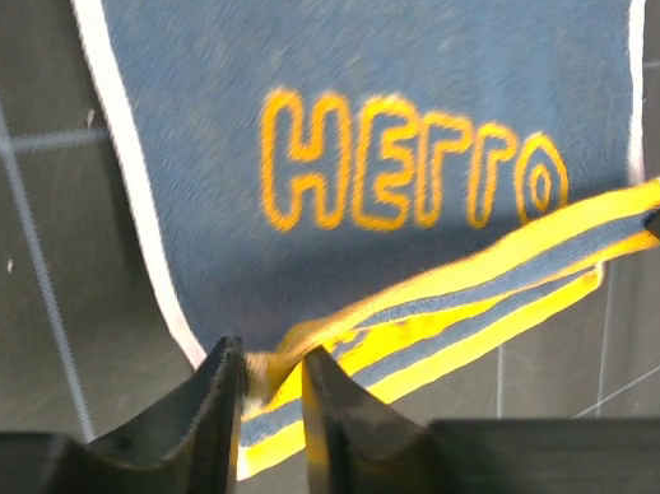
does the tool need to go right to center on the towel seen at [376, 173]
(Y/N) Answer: Y
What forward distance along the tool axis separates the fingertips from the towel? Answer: 8.1 centimeters ahead.
